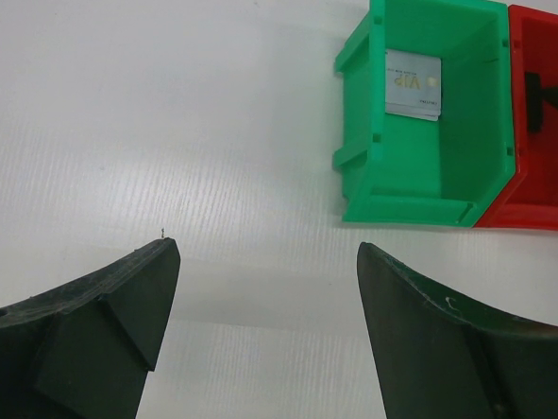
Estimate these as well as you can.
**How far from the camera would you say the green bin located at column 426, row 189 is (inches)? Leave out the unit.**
13.6

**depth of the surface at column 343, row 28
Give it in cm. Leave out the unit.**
34.8

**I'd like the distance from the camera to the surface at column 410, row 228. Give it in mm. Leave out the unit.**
342

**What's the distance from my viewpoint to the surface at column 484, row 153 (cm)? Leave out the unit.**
29.8

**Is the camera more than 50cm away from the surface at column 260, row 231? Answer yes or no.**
no

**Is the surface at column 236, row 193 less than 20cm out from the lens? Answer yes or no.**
no

